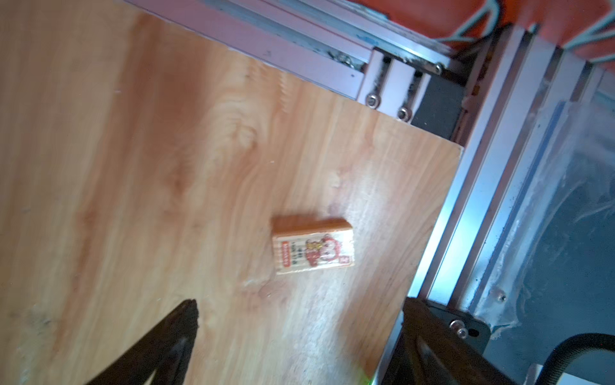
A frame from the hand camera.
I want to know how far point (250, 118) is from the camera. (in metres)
0.165 metres
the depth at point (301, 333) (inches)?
7.3 inches
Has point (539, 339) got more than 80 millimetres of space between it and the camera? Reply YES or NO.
YES
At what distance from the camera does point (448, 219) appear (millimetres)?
187 millimetres
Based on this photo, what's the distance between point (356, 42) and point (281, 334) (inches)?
9.6 inches
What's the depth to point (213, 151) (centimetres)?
16.5 centimetres
